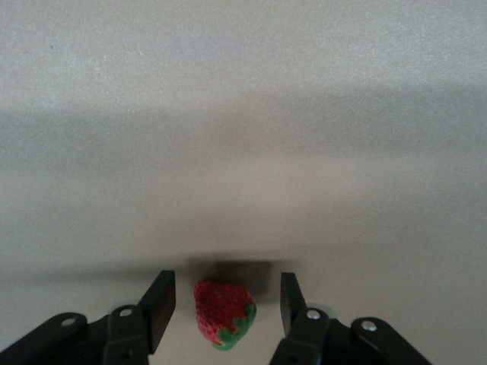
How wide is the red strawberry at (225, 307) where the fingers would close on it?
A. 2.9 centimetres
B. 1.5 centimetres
A

